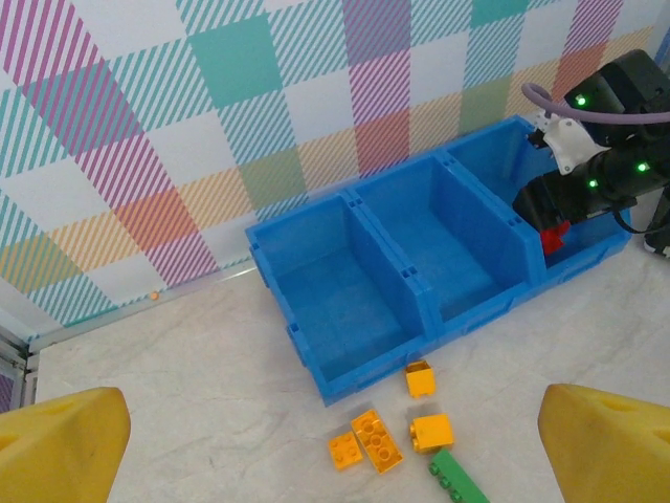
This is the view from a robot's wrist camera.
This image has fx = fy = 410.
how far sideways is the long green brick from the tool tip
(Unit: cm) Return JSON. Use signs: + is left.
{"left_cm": -12.7}
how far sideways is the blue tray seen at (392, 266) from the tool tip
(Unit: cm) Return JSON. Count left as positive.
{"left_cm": -7.6}
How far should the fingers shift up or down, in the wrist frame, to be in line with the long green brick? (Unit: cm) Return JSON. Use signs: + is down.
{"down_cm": 31.8}
